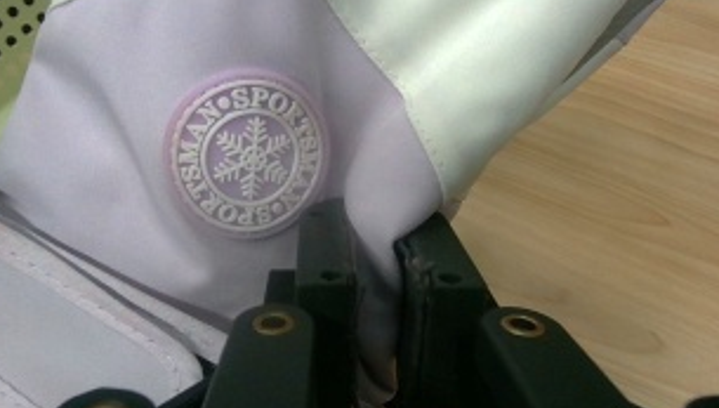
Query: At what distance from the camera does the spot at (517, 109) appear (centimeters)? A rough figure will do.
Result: 9cm
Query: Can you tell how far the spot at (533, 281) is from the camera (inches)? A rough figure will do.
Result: 10in
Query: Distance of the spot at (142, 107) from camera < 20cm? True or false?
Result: true
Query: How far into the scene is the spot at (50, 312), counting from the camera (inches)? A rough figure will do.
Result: 3in
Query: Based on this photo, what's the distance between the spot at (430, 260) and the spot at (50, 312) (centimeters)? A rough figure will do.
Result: 7cm
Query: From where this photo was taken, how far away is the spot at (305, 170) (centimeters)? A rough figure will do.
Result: 10cm
